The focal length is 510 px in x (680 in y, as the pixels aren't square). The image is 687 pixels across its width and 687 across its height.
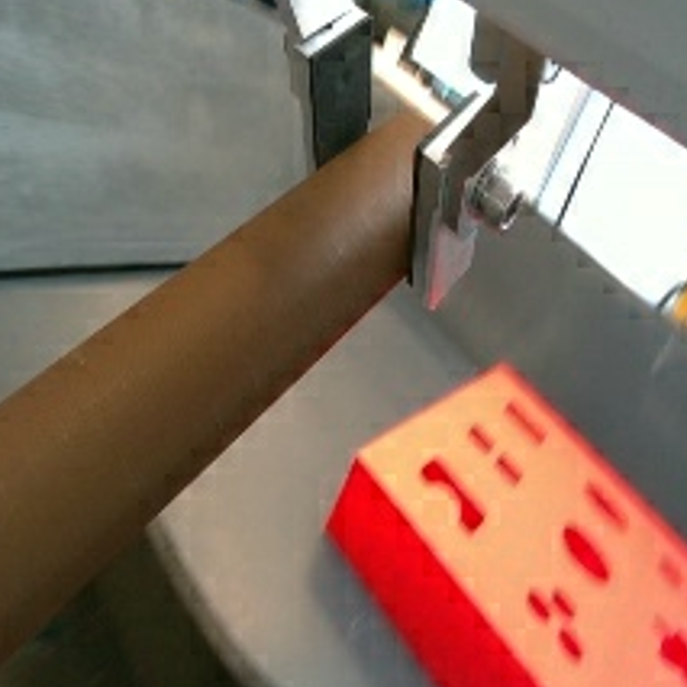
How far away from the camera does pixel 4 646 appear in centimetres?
9.9

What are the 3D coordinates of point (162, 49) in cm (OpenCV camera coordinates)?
(-15.7, -19.2, 43.4)

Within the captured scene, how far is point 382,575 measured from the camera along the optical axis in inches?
11.44

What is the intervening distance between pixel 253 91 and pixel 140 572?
16.01 inches

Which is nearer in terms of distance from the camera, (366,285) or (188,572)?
(366,285)

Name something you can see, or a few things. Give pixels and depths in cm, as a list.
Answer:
- peg (185,359): 10.8 cm

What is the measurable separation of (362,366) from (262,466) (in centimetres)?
15.6

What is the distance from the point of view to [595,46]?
0.206 feet

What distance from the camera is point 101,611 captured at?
0.220 m

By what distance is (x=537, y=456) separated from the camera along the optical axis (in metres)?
0.383

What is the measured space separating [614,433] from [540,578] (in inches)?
9.78

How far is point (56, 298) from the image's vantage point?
1.120ft

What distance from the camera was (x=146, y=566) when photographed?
197 mm

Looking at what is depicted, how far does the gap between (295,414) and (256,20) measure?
33.8 centimetres

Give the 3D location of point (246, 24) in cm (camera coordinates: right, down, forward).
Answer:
(-10.0, -24.8, 51.4)

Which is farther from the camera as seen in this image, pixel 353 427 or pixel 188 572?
pixel 353 427

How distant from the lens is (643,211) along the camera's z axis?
1.831 feet
